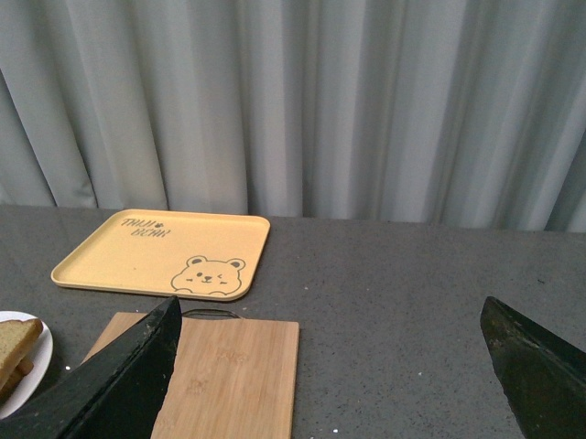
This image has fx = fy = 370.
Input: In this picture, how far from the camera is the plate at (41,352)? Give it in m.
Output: 0.409
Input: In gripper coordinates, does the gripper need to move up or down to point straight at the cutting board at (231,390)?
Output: down
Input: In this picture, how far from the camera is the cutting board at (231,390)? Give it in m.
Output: 0.369
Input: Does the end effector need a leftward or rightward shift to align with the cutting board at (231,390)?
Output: left
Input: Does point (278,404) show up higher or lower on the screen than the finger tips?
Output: lower
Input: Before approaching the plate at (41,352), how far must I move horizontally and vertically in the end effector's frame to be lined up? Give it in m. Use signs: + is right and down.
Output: [-0.294, 0.261]
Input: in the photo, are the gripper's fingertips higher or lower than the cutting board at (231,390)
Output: higher
